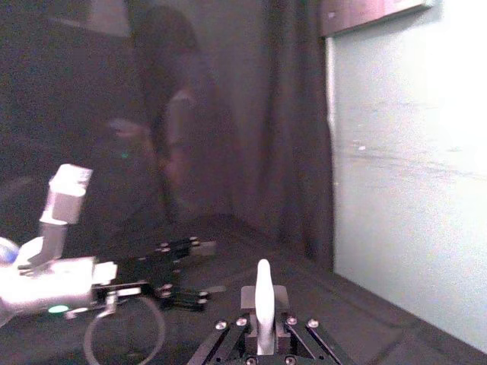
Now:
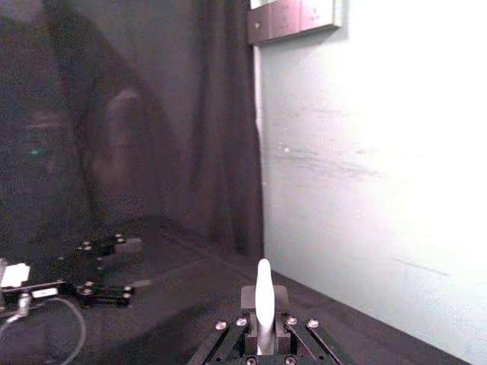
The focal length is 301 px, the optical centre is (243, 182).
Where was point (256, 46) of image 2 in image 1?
[329, 37]
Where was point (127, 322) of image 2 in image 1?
[201, 324]
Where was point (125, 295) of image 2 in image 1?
[201, 300]
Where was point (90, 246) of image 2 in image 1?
[167, 248]
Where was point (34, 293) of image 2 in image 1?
[120, 292]
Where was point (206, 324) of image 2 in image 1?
hidden
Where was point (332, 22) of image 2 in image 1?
[422, 2]
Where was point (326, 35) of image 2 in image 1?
[412, 18]
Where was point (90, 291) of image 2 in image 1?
[169, 294]
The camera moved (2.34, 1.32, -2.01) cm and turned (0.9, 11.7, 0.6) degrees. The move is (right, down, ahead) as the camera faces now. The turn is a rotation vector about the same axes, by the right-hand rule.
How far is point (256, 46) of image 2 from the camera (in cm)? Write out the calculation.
Same point in image 1: (329, 37)
Lens distortion: small
Corrected for the turn = (329, 37) rotated by (-0.9, -11.7, -0.6) degrees = (264, 47)
Parallax in x = 264 - 256 = 8 px, too small to triangulate
Estimated depth ≈ 86.3 cm
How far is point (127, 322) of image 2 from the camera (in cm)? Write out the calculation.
Same point in image 1: (201, 324)
Lens distortion: small
Corrected for the turn = (201, 324) rotated by (-0.9, -11.7, -0.6) degrees = (137, 338)
Parallax in y = 338 - 322 = 16 px
Pixels from centre = 338 - 182 = 156 px
Depth = (focal length * move down - pixels from centre * move ahead) / parallax = (301 * 1.32 - 156 * (-2.01)) / 16 = (397.32 - (-313.56)) / 16 = 710.88 / 16 = 44.4 cm
